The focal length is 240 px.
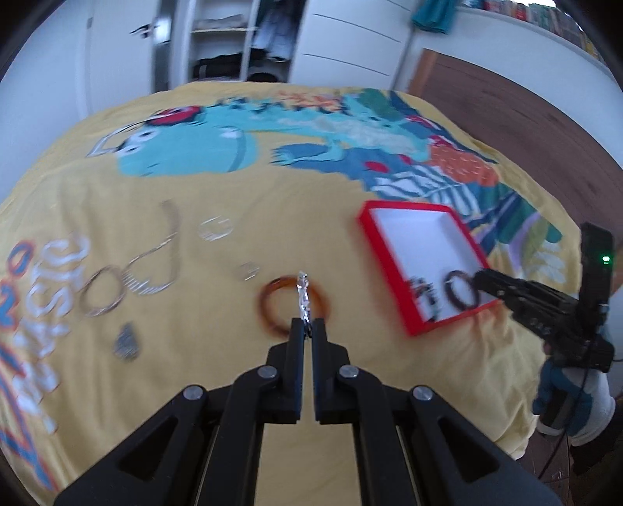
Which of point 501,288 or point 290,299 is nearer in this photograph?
point 501,288

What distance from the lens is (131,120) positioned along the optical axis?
1.731 feet

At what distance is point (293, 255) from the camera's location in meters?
0.304

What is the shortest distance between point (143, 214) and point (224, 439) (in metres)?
0.358

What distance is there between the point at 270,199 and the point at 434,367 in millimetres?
331

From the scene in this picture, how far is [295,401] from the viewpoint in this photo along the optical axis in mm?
64

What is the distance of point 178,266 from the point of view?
259mm

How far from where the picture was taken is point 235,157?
0.425 metres

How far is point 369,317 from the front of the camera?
270mm

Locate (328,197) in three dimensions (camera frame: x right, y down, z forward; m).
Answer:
(0.034, -0.110, 0.391)

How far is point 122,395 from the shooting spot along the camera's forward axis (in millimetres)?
150

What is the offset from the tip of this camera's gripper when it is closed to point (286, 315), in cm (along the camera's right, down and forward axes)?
(-2.3, 2.3, 12.1)

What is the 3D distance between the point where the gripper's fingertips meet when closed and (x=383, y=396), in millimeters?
75

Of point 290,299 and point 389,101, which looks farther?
point 389,101

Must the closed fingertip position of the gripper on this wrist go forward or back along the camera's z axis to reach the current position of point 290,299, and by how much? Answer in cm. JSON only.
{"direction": "forward", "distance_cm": 13.4}

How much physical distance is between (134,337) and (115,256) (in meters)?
0.127

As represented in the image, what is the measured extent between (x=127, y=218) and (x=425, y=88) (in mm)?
1595

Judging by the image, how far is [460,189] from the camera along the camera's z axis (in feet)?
1.751

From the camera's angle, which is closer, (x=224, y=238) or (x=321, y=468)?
(x=321, y=468)

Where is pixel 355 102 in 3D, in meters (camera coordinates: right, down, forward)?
(0.210, -0.715, 0.880)

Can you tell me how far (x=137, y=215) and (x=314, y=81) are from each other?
1437 mm

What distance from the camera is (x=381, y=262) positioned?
1.028 feet

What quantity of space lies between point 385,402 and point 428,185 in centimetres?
57.4

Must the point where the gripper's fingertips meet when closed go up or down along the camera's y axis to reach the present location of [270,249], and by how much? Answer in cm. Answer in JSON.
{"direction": "up", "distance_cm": 5.1}

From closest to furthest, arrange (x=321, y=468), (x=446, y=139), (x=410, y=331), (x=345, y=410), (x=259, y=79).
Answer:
1. (x=345, y=410)
2. (x=321, y=468)
3. (x=410, y=331)
4. (x=446, y=139)
5. (x=259, y=79)

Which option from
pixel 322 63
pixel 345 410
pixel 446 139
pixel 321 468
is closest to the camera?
pixel 345 410

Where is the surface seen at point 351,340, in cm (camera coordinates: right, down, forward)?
(4.7, 8.5, 24.7)
